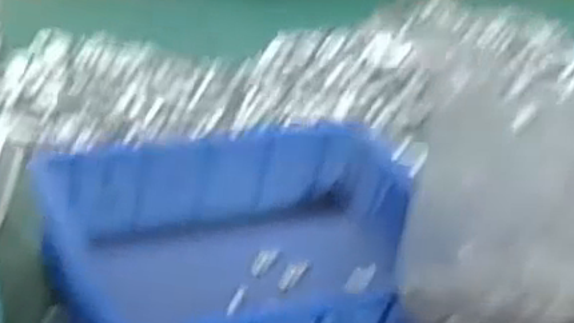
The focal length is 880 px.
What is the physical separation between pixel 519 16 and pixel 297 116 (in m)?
0.472

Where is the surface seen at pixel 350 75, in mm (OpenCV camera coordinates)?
(65, -91, 966)

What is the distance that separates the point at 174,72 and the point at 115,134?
0.382 feet

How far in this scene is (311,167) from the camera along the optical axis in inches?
29.85

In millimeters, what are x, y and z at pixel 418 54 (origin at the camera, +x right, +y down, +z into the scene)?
(146, -121, 1044)

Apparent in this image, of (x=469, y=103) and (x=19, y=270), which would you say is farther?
(x=469, y=103)

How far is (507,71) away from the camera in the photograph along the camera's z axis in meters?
1.059

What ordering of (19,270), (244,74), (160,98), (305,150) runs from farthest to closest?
(244,74) > (160,98) > (305,150) > (19,270)

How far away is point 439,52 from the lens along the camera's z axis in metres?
1.059

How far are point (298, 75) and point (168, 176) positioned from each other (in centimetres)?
29.9

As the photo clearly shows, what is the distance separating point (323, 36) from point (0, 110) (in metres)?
0.412

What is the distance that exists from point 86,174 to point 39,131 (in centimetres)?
15.7

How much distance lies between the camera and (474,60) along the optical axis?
1.069m

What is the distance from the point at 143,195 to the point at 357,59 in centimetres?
38.5

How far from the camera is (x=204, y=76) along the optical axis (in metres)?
0.907

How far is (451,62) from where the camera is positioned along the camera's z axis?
1.048 m

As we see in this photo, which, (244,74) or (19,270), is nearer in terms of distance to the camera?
(19,270)

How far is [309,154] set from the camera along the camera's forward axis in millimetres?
753

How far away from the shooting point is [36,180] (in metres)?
0.629

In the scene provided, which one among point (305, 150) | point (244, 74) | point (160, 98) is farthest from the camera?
point (244, 74)

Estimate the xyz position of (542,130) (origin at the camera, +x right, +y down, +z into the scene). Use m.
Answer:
(0.264, -0.031, 0.973)

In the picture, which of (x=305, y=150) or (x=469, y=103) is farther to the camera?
(x=469, y=103)

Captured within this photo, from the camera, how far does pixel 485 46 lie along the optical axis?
43.66 inches
